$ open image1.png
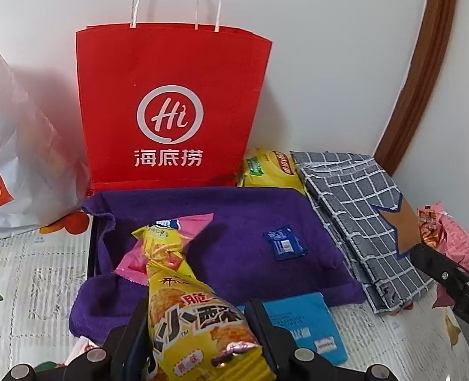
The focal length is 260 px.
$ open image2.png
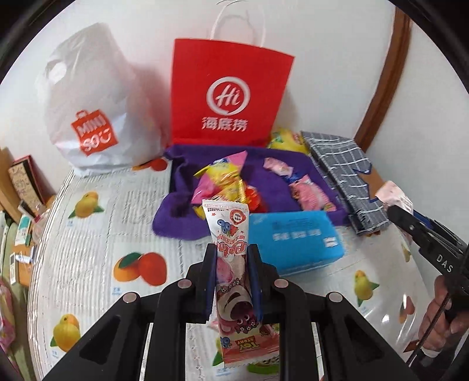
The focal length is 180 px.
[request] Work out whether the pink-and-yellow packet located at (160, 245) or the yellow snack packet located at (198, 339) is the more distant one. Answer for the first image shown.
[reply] Between the yellow snack packet located at (198, 339) and the pink-and-yellow packet located at (160, 245), the one that lies farther from the camera is the pink-and-yellow packet.
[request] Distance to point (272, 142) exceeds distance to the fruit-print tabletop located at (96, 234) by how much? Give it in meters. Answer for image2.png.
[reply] With the fruit-print tabletop located at (96, 234) set to zero depth, point (272, 142) sits at 0.197 m.
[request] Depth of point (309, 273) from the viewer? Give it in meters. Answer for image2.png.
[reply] Point (309, 273) appears at a camera distance of 0.252 m.
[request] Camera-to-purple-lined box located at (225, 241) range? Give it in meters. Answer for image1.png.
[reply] From where the picture was taken, the purple-lined box located at (225, 241) is about 0.365 m away.
